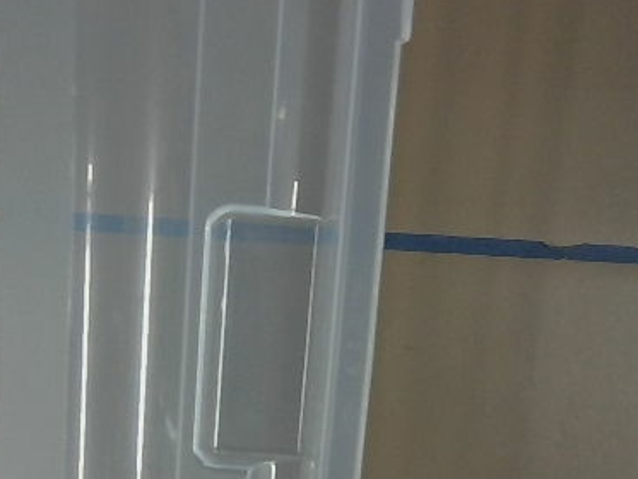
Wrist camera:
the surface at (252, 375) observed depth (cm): 44.4
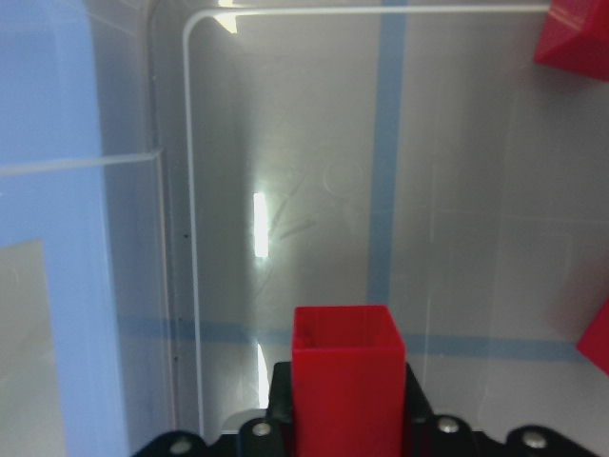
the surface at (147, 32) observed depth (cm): 19.4
